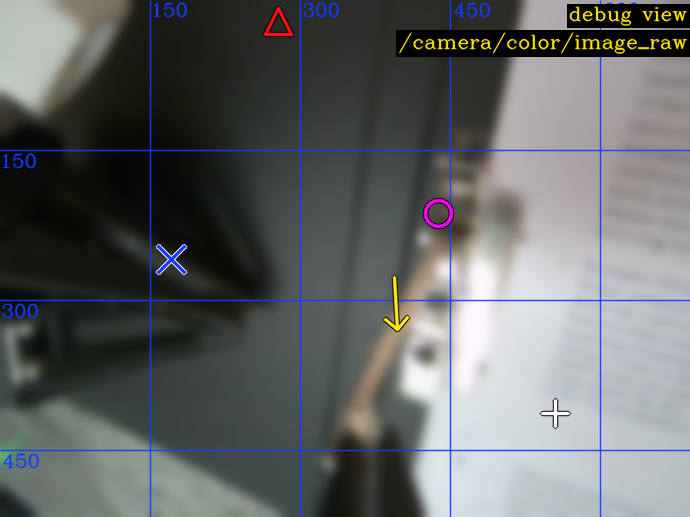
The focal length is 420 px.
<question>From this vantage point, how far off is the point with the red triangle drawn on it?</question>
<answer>Approximately 127 mm.</answer>
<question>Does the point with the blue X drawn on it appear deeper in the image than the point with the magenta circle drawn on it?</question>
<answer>Yes.</answer>
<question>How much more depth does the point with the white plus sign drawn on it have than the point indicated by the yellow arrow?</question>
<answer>Approximately 25 mm.</answer>
